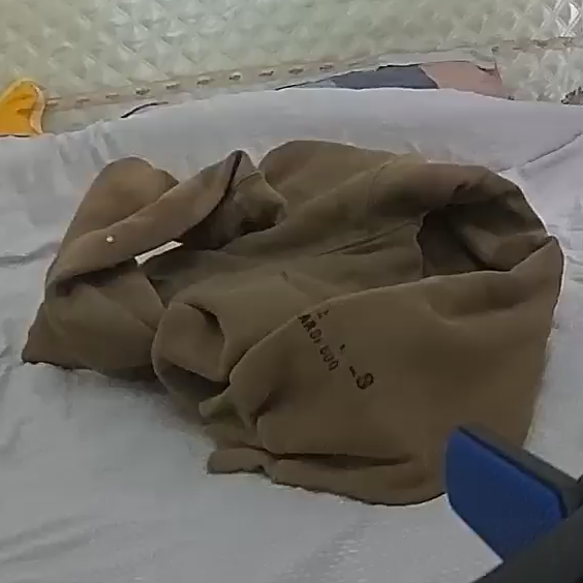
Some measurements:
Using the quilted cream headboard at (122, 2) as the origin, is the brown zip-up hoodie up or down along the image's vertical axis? Down.
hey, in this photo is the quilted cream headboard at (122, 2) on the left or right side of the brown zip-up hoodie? Left.
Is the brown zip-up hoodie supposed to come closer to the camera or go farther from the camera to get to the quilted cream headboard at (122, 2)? Farther.
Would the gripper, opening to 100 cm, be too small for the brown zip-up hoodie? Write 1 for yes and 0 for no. 0
